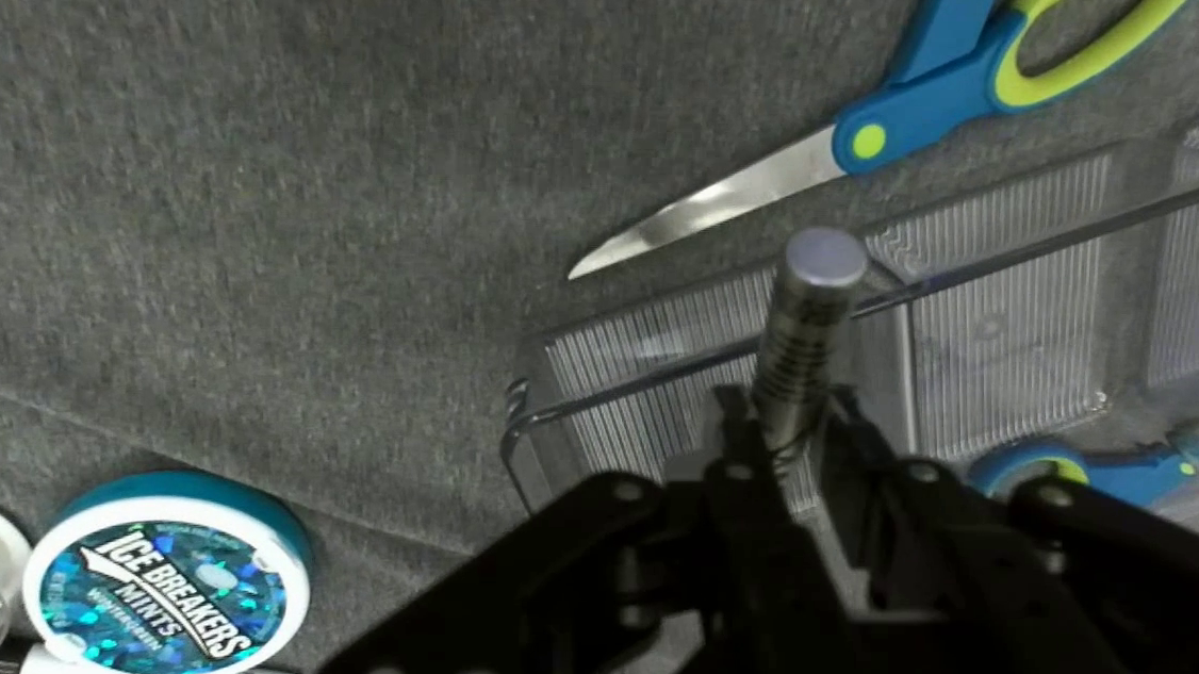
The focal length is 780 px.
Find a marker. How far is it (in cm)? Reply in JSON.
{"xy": [804, 337], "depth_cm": 15.0}
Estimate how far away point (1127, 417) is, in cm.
31.1
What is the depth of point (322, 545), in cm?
26.6
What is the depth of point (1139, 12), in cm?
22.3
